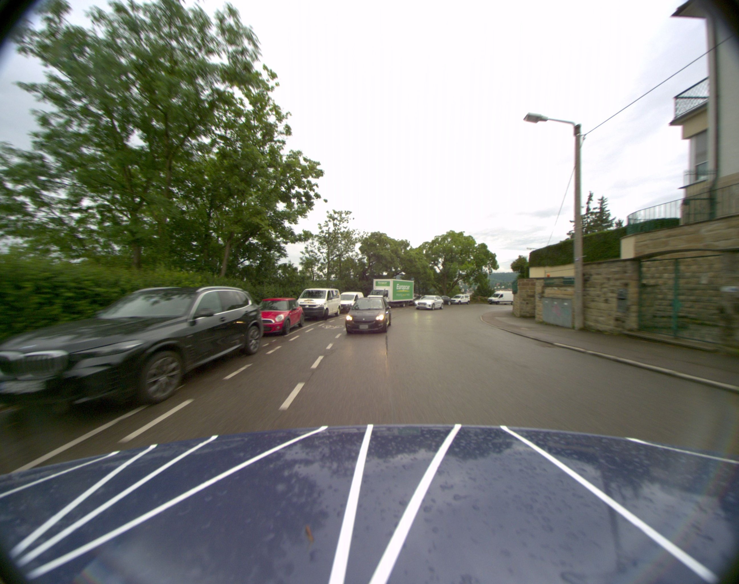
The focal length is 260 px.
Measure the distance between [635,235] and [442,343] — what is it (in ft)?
32.7

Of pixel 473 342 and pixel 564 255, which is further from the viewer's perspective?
pixel 564 255

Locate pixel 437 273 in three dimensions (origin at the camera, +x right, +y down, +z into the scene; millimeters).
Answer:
(11830, -3721, 46324)

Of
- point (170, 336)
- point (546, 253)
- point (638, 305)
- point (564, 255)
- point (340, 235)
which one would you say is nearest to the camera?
point (170, 336)

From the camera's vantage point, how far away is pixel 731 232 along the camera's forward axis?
8207mm

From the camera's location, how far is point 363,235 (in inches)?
1350

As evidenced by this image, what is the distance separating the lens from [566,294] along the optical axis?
37.6 ft

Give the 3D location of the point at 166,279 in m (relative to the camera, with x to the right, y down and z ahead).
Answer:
(-7.31, -0.55, 9.28)

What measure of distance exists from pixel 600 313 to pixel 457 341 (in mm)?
5322

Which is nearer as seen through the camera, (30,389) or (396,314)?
(30,389)

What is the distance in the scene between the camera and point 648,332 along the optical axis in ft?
26.4

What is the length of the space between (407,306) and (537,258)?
15190 mm

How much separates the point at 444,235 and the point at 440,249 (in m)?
4.02

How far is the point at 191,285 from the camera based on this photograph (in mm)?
10428

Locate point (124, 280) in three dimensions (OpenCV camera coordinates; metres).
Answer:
(-7.14, -0.43, 7.53)

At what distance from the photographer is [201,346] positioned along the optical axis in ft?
15.6

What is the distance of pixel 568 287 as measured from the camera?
37.1 feet

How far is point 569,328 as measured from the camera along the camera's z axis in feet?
37.1

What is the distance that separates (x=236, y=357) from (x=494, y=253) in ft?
168

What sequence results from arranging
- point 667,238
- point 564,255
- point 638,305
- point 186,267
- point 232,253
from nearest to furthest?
point 638,305 < point 667,238 < point 186,267 < point 232,253 < point 564,255

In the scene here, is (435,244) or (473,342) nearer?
(473,342)

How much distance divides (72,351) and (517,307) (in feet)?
72.2

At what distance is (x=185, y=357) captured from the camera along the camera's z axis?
436cm
